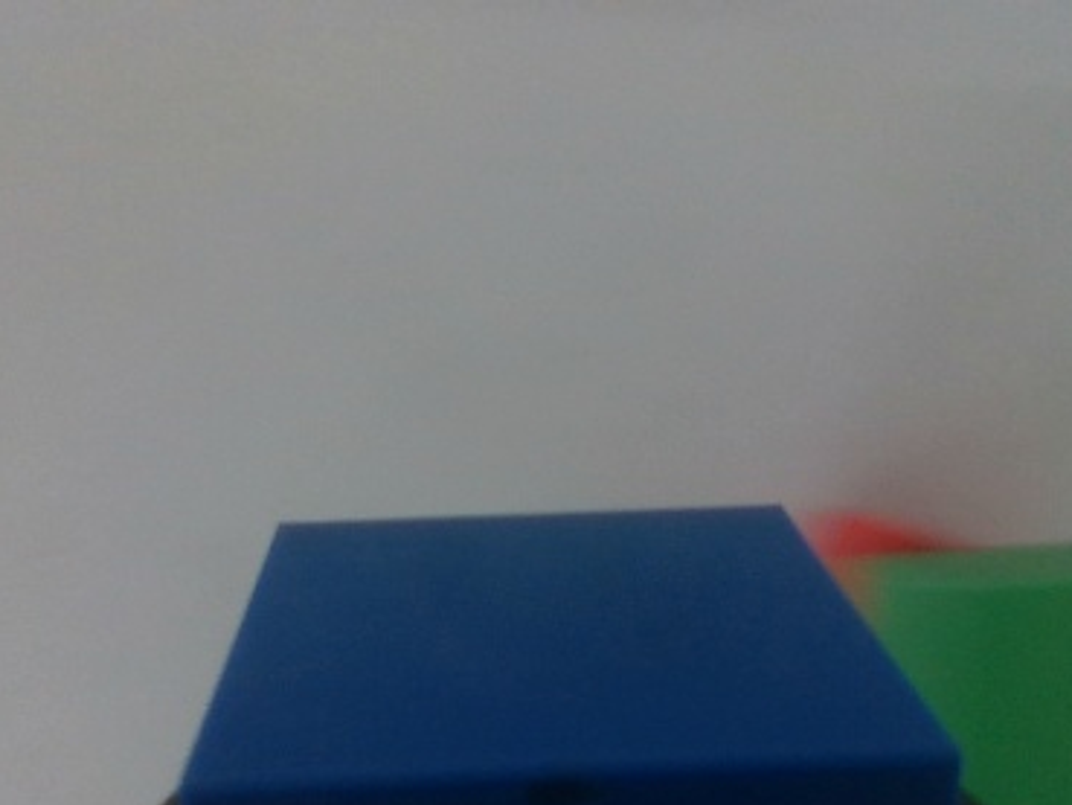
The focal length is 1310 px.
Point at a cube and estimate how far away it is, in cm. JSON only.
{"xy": [573, 759], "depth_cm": 9.0}
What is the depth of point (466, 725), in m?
0.095
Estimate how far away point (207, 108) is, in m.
0.280
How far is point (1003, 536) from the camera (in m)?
0.294
